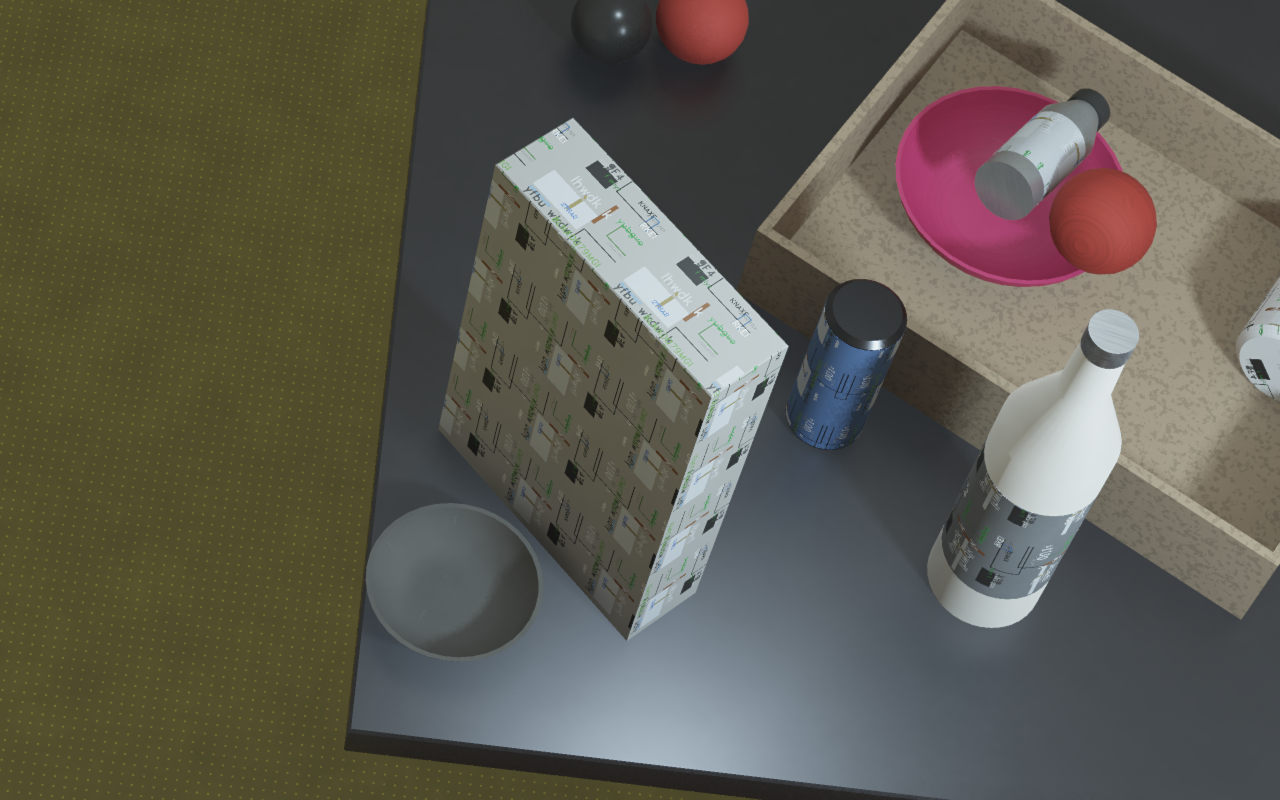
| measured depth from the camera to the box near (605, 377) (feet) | 6.3 |
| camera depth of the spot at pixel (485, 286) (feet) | 6.5 |
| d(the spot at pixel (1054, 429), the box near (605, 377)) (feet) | 0.9 |
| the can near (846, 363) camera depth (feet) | 6.9 |
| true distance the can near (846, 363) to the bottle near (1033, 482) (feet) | 0.5 |
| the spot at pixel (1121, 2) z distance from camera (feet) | 8.0 |
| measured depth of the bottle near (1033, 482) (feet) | 6.5 |
